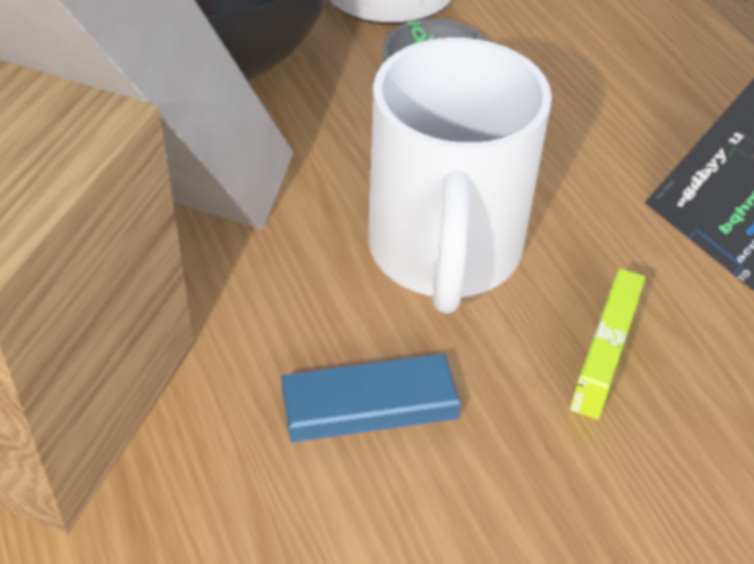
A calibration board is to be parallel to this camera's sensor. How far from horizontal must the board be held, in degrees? ~42°.
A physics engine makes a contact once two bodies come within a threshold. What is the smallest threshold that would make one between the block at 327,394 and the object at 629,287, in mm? ~43 mm.
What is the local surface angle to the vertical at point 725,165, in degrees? ~48°.
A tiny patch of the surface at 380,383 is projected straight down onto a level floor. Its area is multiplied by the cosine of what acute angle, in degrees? ~0°.
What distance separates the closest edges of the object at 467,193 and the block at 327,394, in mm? ~15 mm.
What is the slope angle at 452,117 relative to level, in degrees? ~90°.
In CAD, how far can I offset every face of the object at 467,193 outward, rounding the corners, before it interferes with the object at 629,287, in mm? ~41 mm.
